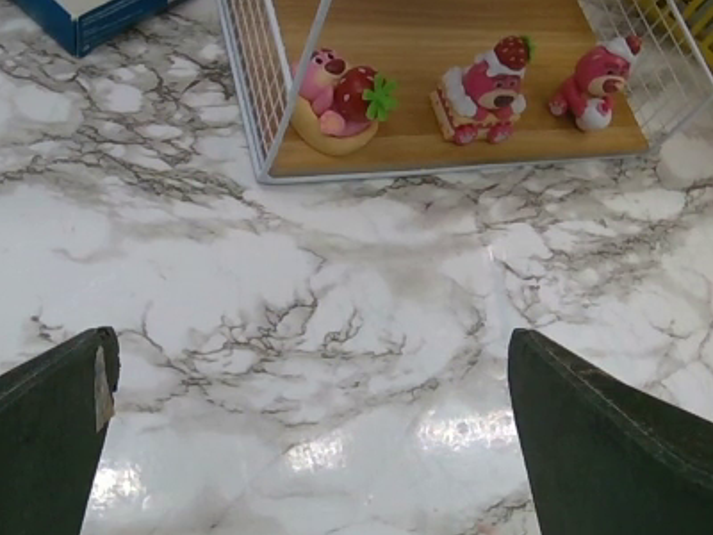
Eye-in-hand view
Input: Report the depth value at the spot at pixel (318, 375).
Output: about 37.8cm
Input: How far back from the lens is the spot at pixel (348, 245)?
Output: about 41.8cm
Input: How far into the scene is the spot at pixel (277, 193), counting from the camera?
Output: about 41.8cm
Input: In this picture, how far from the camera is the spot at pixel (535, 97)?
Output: about 50.2cm
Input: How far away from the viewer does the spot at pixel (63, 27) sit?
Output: about 39.8cm
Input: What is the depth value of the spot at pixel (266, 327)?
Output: about 38.0cm
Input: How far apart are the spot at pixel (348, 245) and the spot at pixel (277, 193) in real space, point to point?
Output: about 5.3cm
